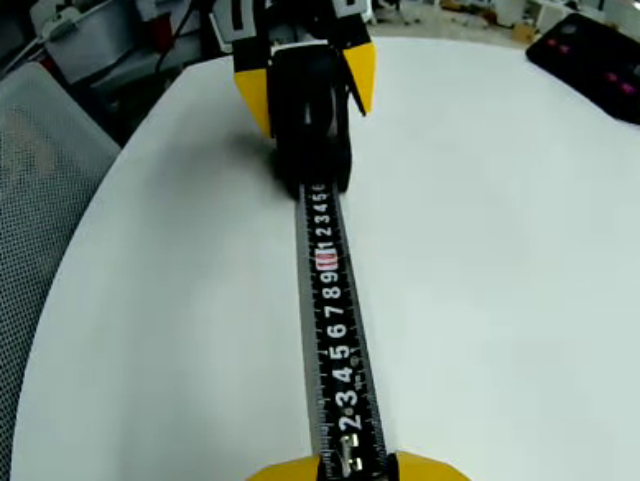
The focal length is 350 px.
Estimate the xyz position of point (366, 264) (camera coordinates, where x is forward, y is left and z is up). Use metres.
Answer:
(0.175, -0.023, -0.012)

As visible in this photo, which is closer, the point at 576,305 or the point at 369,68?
the point at 576,305

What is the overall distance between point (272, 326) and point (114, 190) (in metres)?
0.213

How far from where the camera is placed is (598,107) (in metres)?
0.314

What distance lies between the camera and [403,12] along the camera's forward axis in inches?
134.02

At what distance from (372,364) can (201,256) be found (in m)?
0.117

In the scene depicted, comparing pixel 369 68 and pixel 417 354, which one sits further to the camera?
pixel 369 68

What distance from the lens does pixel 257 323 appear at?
0.160 m

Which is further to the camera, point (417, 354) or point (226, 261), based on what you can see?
point (226, 261)

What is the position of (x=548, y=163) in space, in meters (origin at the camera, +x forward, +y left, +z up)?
(0.223, -0.173, 0.065)

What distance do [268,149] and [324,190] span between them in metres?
0.088

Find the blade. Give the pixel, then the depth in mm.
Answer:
[334, 343], 140 mm

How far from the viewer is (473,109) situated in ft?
0.957

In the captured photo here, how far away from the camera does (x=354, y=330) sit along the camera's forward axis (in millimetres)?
144

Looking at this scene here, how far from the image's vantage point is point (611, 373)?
0.370 feet

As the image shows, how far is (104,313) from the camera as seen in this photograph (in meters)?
0.176

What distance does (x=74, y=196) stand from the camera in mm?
290

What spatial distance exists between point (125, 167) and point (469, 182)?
0.298m
